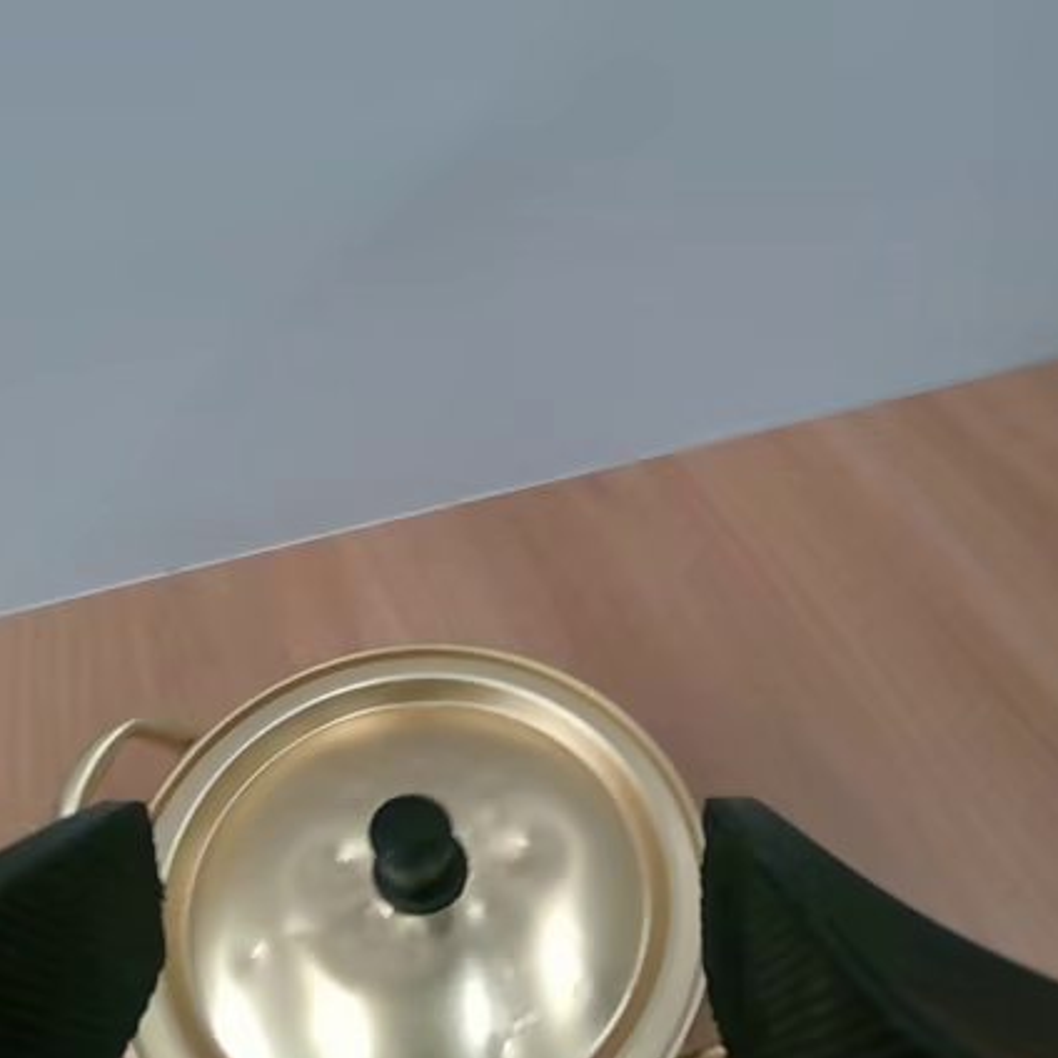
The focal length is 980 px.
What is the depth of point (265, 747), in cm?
31.7
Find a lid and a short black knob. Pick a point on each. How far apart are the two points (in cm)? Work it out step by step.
Lid: pixel (432, 979), depth ≈ 26.2 cm
Short black knob: pixel (422, 867), depth ≈ 26.1 cm
Difference across the image ≈ 3.1 cm
Depth difference = 26.2 − 26.1 = 0.1 cm
Distance = √(difference across the image² + depth difference²) = √(3.1² + 0.1²) = 3.1 cm
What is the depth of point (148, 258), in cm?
35.3
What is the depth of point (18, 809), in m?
0.38
